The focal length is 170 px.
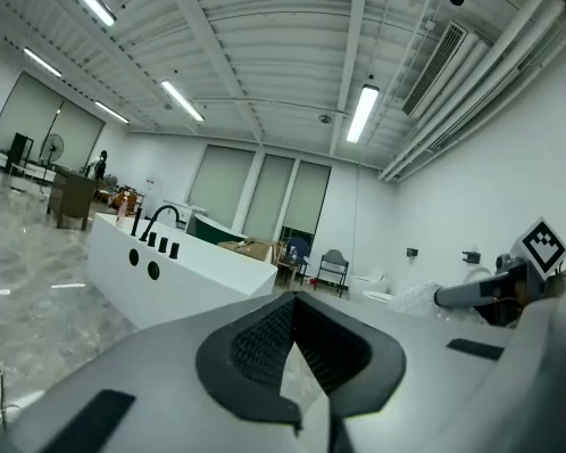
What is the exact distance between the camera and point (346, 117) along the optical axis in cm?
242.1

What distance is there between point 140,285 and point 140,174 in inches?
212.36

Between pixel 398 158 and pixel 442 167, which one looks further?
pixel 398 158

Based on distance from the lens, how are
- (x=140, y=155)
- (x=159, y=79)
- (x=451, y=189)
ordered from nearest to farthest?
(x=451, y=189), (x=159, y=79), (x=140, y=155)

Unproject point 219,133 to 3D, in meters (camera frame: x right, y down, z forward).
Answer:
(-1.659, -2.355, 3.926)

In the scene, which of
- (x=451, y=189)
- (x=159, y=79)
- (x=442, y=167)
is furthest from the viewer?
(x=159, y=79)

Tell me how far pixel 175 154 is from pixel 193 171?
95.8cm

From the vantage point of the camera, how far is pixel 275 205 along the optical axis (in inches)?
156.30

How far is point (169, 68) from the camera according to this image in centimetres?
193.6

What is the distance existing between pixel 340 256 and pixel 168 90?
4341 millimetres

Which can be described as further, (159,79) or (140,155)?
(140,155)

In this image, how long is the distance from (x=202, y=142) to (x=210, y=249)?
13.371 feet

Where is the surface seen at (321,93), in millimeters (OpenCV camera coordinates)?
(551, -1949, 2064)

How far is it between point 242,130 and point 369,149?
3.005 metres

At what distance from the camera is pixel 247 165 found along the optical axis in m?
4.102

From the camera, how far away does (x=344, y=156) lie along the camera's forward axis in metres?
3.421

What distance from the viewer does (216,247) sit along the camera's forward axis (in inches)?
61.94

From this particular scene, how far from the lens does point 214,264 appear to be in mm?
1068

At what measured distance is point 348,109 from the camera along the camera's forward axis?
2218mm

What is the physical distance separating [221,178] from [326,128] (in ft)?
9.289

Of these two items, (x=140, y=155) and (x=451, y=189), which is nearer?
(x=451, y=189)

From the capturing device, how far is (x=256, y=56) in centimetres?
161.6

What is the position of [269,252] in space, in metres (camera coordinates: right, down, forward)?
(-0.177, 0.349, 2.332)
